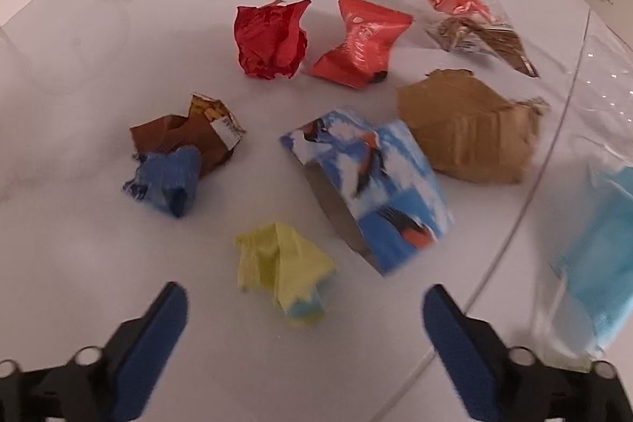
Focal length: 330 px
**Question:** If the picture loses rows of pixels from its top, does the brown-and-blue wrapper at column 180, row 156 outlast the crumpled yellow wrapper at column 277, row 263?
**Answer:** no

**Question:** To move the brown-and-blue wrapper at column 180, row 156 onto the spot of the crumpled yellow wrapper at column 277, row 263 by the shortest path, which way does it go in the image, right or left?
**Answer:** right

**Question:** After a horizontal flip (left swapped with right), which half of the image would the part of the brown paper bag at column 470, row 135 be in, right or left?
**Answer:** left

